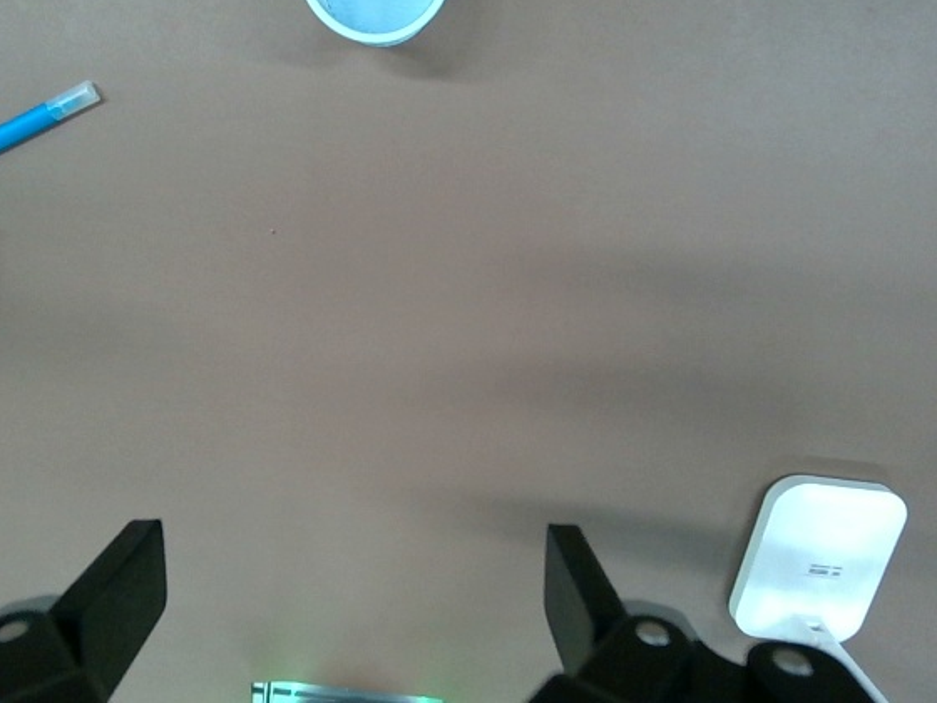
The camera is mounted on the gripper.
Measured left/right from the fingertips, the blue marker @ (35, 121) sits 0.258 m to the left.
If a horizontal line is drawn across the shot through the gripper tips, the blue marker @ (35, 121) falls above it.
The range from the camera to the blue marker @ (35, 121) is 0.472 m.
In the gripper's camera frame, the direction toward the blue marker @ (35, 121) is up.
